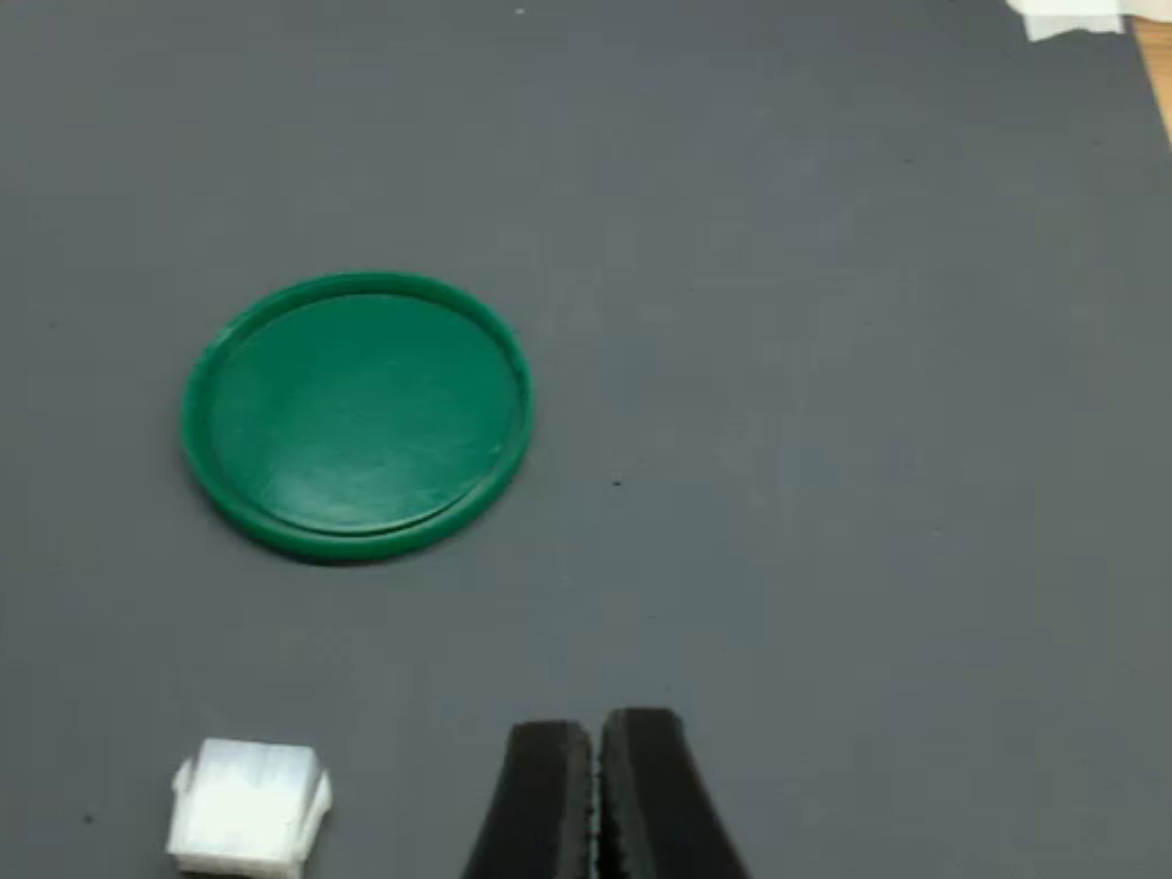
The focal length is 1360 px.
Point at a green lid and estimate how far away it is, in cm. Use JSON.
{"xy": [356, 414], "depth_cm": 33.7}
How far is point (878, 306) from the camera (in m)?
0.36
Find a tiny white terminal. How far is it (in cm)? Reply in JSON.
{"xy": [250, 808], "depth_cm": 26.6}
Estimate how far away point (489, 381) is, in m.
0.34
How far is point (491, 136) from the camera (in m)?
0.41
